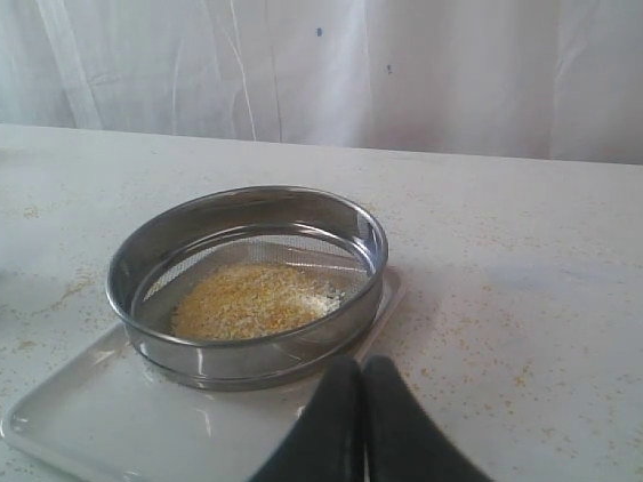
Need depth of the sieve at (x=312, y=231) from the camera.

From the viewpoint of this photo, the sieve at (x=312, y=231) is 0.508m away.

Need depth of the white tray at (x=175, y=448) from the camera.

From the viewpoint of this photo, the white tray at (x=175, y=448) is 0.336m away.

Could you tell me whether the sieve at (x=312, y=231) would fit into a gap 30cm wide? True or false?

true

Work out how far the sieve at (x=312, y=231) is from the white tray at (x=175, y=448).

The distance separating the sieve at (x=312, y=231) and the white tray at (x=175, y=448) is roughly 0.229m.

